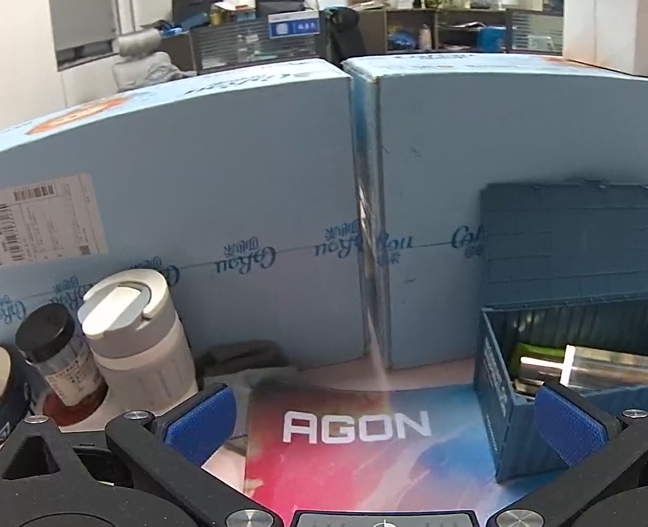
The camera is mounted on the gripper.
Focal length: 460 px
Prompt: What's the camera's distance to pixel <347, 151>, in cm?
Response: Somewhere near 35.8 centimeters.

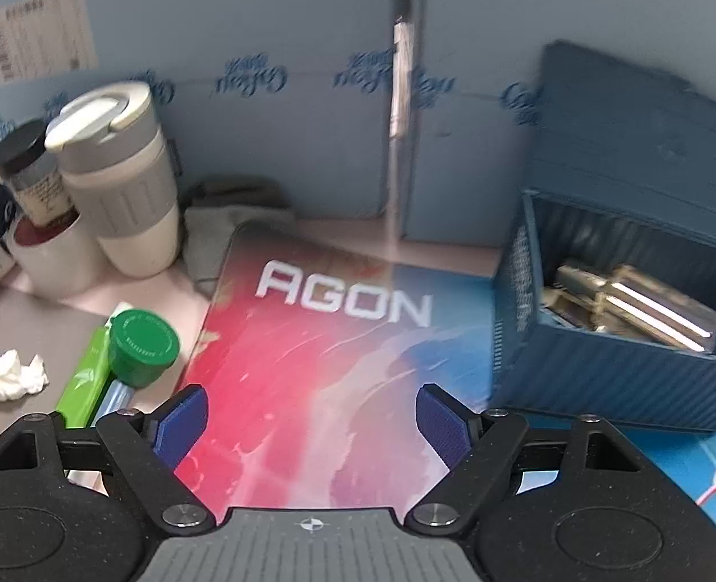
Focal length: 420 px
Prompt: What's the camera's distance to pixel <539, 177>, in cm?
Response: Somewhere near 25.7 centimeters.

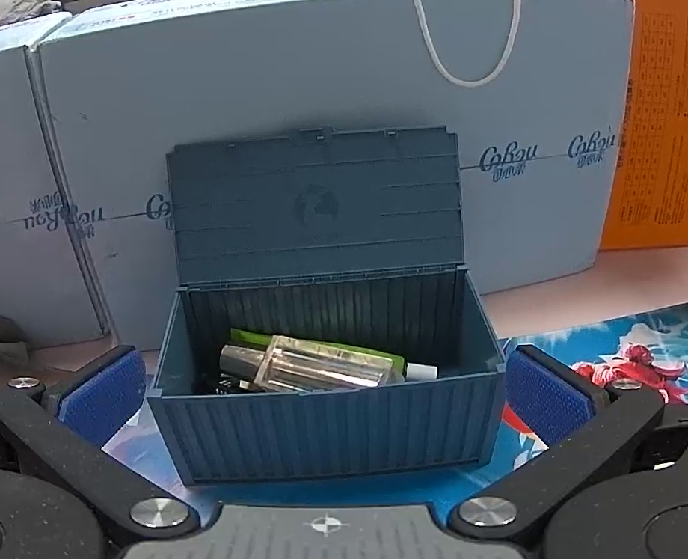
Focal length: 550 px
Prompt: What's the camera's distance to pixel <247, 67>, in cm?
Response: Somewhere near 35.8 centimeters.

